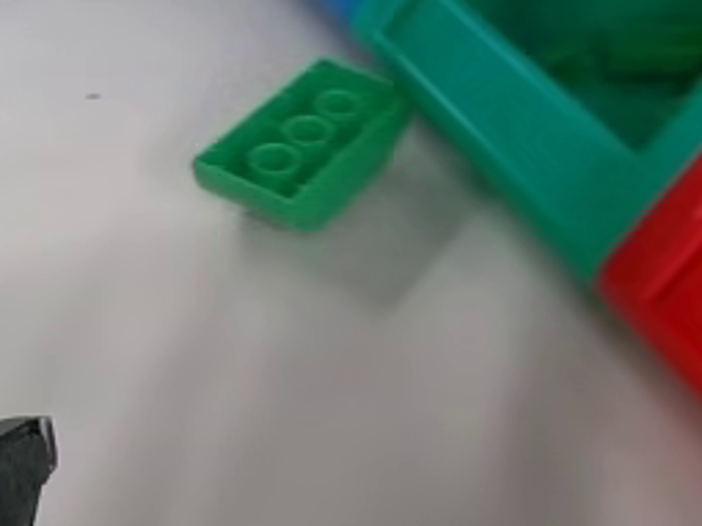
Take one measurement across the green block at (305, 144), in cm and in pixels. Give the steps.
Physical span ≈ 3.5 cm
Edges: (271, 101), (350, 200)
Apparent span = sqrt((350 - 271)^2 + (200 - 101)^2) = 127 px
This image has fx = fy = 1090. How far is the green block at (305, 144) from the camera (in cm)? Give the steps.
Distance from the camera = focal length * physical span / apparent span = 1090 * 3.5 / 127 = 30.0 cm
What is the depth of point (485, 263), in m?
0.282
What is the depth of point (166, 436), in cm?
24.0
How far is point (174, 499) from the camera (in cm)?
22.9
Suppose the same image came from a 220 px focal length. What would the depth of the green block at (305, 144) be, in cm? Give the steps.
Distance from the camera = focal length * physical span / apparent span = 220 * 3.5 / 127 = 6.1 cm
